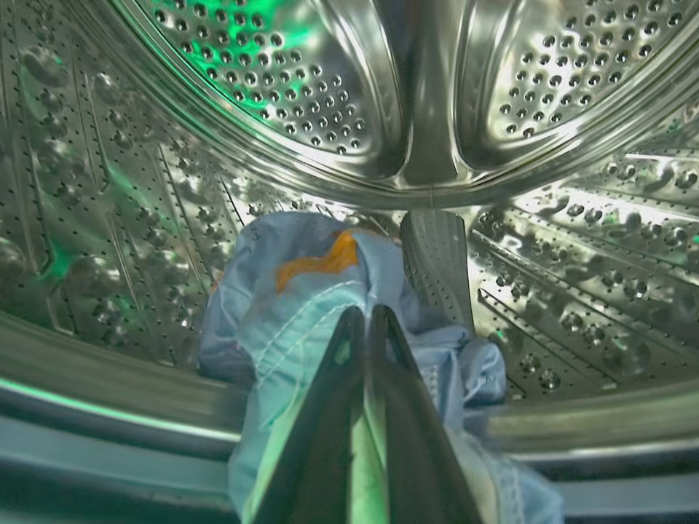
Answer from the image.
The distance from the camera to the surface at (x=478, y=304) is 30.6 cm.
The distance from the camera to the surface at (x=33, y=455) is 11.3 cm.
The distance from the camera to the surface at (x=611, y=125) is 28.8 cm.
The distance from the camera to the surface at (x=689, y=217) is 21.8 cm.
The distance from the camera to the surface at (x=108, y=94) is 29.2 cm.
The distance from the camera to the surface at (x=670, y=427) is 11.1 cm.
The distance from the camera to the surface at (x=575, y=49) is 25.8 cm.
